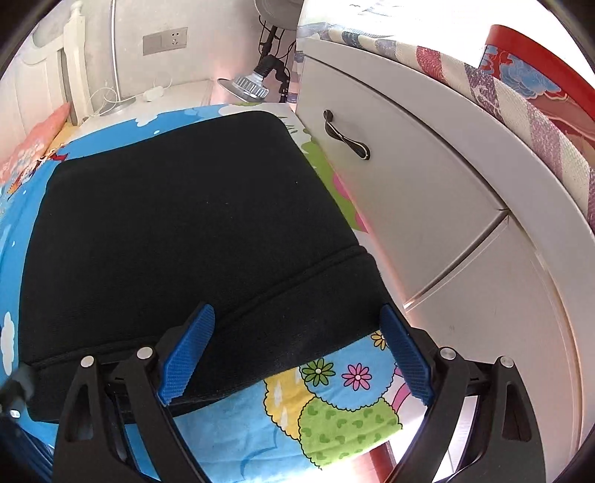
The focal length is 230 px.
> Next: depth of point <392, 281> minus depth of point <470, 171>.
[A] 6.1 cm
[B] 10.1 cm
B
> Find how much deeper point <377, 378> is than point <199, 281> in this image.
[A] 4.4 cm
[B] 9.6 cm
[C] 20.7 cm
A
> For this image, determine the depth of point <166, 212>.
[A] 20.8 cm
[B] 13.4 cm
B
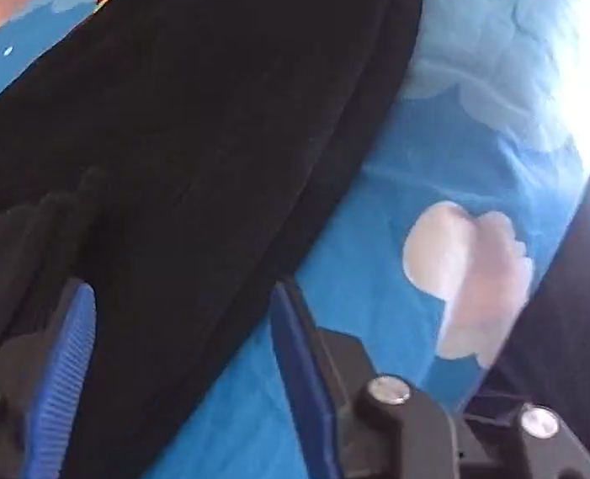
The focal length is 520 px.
> Next: depth of point <507, 244> minus depth of point <564, 370>.
2.7 cm.
> For this image, determine the depth of point <454, 131>.
[A] 43.0 cm
[B] 22.7 cm
[C] 81.4 cm
B
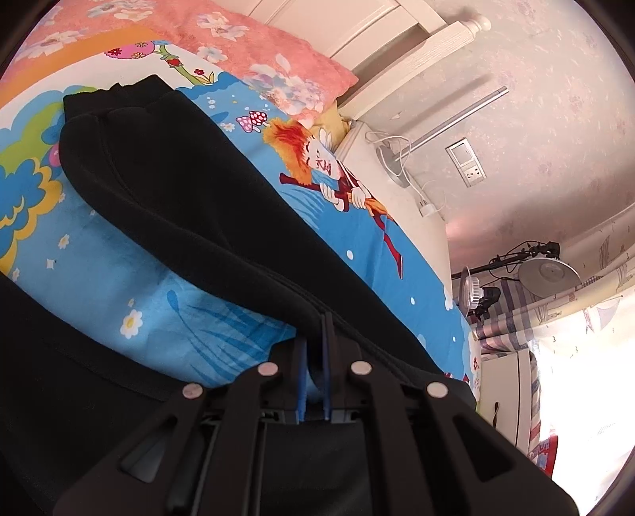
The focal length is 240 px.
> Next: depth of point <465, 370> minus depth of point <318, 222>.
[A] 33.7 cm
[B] 105.5 cm
[C] 19.0 cm
[D] 59.6 cm
C
> For this image, determine the depth of point <456, 226>.
[A] 87.8 cm
[B] 174.3 cm
[C] 245.6 cm
[D] 123.7 cm
A
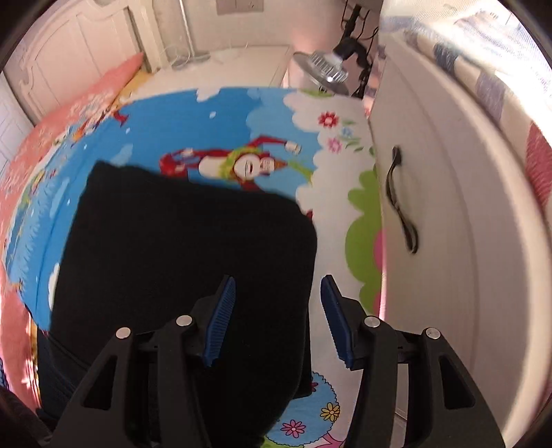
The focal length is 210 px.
> Next: depth of point <181, 155> minus depth of point <322, 318>.
[A] 9.4 cm
[B] 4.5 cm
[C] 19.6 cm
A
> For this image, determine the depth of point <387, 304>.
[A] 41.0 cm
[B] 9.1 cm
[C] 19.3 cm
[D] 4.3 cm
C
